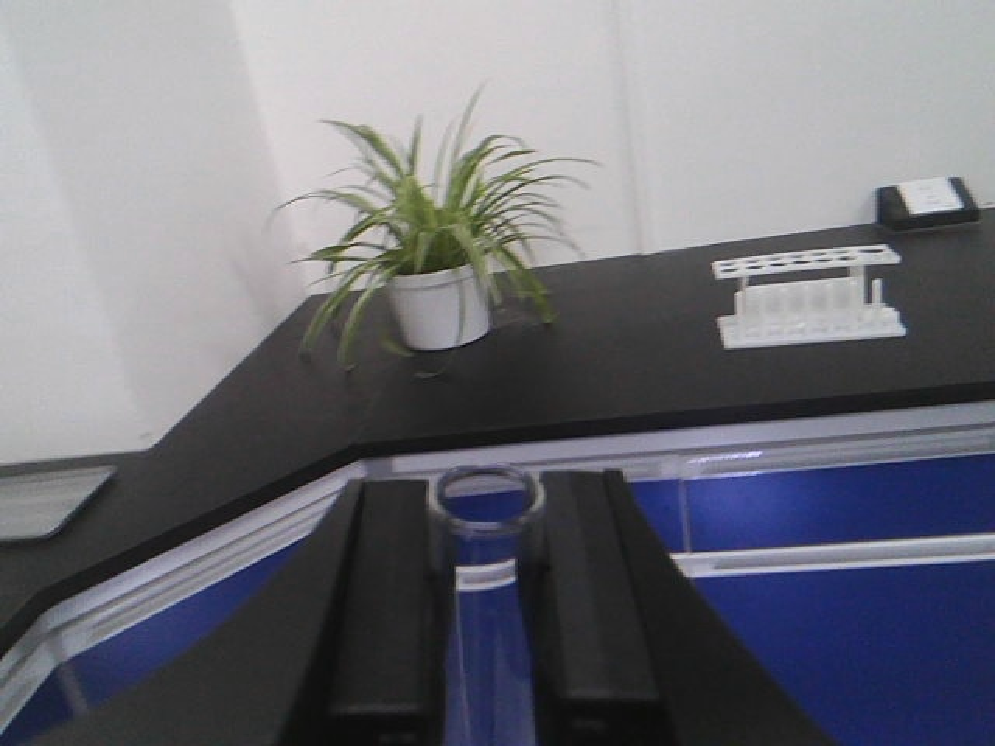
Along the camera's viewing axis, the white pot at (440, 306) is 115.9 cm out.
The white pot at (440, 306) is roughly 14.0 cm across.
